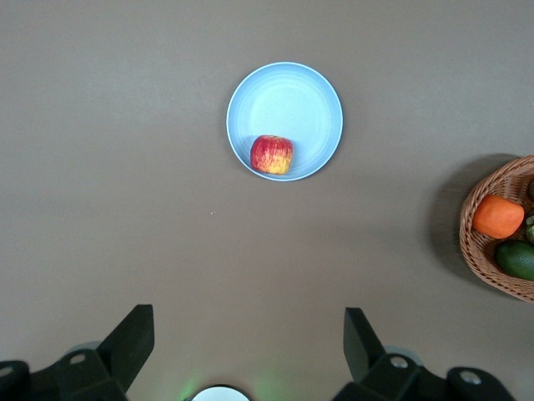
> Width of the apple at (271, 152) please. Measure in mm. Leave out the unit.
69
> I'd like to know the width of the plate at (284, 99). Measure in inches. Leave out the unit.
7.8
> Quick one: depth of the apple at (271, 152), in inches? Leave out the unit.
20.6
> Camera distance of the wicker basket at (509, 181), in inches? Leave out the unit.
22.7
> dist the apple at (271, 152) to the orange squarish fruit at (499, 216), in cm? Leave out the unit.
38.7
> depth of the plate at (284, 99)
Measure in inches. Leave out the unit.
22.1
